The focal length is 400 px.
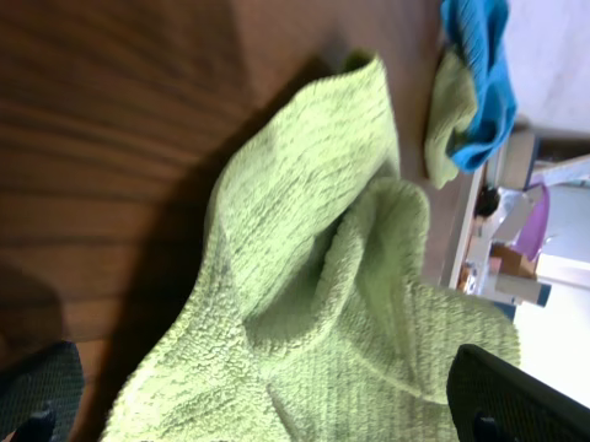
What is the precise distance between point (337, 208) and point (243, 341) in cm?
10.4

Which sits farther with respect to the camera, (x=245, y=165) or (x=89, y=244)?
(x=245, y=165)

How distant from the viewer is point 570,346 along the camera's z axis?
9.285 ft

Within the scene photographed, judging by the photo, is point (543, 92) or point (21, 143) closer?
point (21, 143)

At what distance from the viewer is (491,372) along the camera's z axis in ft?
0.268

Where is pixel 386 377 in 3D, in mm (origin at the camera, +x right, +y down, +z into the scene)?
(49, 86, 222)

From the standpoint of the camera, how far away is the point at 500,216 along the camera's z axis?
4.072 feet

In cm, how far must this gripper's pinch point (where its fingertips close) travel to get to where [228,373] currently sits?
3.9

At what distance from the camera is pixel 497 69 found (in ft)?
1.426

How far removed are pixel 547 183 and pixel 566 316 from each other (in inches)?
69.67

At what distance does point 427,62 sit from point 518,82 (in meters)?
0.581

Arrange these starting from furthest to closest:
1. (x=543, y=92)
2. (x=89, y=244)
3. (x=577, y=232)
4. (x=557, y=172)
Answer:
(x=577, y=232), (x=557, y=172), (x=543, y=92), (x=89, y=244)

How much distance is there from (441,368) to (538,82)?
812 millimetres

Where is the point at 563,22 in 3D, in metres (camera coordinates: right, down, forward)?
(0.375, -0.279, 0.590)

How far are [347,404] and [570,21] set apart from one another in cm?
63.1

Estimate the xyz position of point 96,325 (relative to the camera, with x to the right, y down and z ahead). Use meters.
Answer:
(-0.056, 0.030, 0.109)

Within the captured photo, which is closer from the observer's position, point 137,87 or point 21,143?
point 21,143

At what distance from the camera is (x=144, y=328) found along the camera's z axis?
12.5 centimetres

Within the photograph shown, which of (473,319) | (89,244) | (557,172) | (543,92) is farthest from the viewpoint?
(557,172)

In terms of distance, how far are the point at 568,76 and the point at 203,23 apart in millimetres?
865

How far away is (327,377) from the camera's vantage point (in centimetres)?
22.3

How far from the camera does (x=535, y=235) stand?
1.557 metres

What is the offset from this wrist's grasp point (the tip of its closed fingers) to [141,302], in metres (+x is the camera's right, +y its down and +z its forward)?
(-0.039, -0.008, 0.028)

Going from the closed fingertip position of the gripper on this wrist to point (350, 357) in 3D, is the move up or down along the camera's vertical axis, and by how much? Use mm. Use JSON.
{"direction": "down", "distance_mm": 43}

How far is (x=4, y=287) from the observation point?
0.083 m

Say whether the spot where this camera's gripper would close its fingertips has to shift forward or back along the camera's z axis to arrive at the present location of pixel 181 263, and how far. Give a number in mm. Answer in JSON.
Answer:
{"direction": "forward", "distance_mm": 40}

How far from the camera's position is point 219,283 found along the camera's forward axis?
4.79 inches
